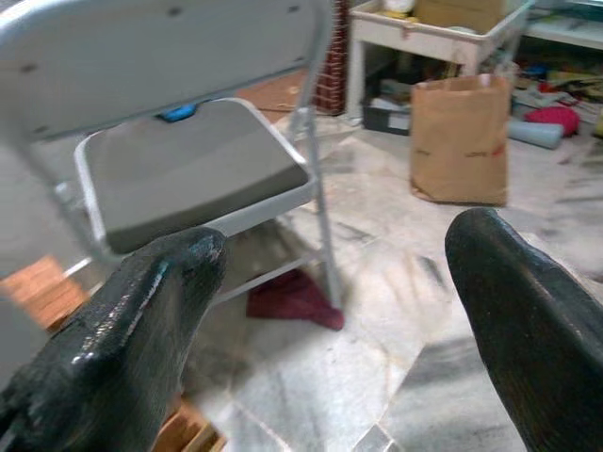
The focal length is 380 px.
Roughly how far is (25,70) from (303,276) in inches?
29.87

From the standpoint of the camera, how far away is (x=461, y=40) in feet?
3.820

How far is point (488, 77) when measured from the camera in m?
1.133

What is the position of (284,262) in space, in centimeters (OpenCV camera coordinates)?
(-4.6, 10.9, 106.5)

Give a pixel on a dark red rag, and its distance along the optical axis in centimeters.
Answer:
(294, 298), 96.7 centimeters

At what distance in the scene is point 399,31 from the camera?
127.1 centimetres

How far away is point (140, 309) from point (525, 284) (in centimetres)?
6.7

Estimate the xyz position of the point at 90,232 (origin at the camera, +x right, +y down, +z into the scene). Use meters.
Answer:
(-0.328, 0.014, 0.594)

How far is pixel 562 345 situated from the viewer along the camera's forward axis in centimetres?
6.0

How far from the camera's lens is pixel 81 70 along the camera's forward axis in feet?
1.305

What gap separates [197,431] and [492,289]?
0.802 meters

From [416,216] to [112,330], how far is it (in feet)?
3.916

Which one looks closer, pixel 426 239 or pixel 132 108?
pixel 132 108

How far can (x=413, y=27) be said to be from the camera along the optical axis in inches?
48.77

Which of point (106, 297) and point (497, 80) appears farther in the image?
point (497, 80)

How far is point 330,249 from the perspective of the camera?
2.740 ft

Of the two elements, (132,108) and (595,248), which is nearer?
(132,108)

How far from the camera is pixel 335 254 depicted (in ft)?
3.547
